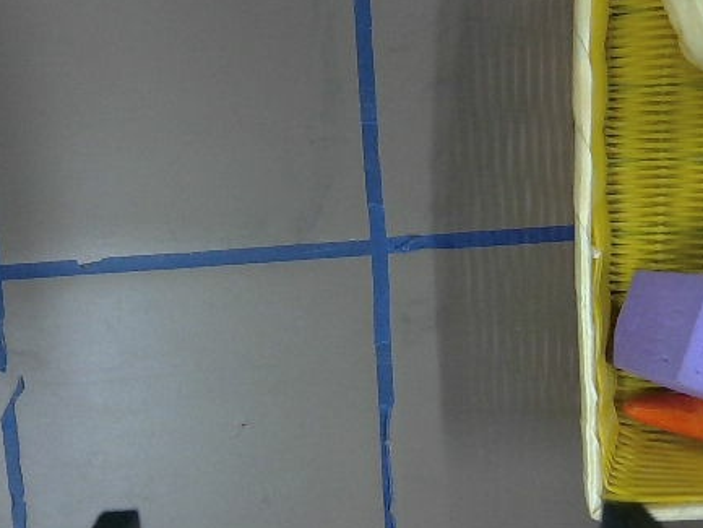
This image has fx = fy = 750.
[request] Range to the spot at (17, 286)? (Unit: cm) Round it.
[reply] 46 cm.
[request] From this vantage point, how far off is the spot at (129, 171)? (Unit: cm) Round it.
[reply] 45 cm.
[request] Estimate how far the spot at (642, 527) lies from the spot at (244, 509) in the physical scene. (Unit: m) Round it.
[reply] 0.38 m.
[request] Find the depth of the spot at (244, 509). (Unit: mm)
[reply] 481 mm.
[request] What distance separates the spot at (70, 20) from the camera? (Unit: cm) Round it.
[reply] 44 cm.
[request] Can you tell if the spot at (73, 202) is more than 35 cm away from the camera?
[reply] Yep.
